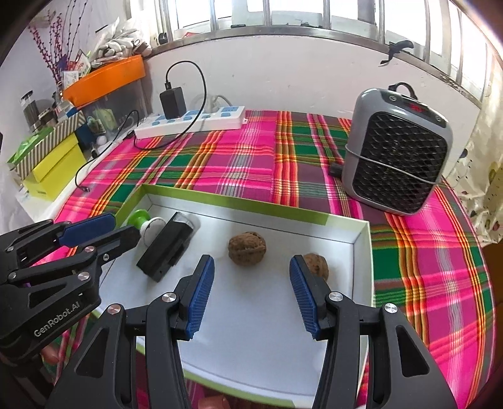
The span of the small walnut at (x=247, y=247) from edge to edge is 3.0 cm.
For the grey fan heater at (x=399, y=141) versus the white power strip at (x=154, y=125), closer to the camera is the grey fan heater.
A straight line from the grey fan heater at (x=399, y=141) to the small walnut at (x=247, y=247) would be 16.8 cm long.
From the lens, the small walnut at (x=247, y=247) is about 14.9 cm away.
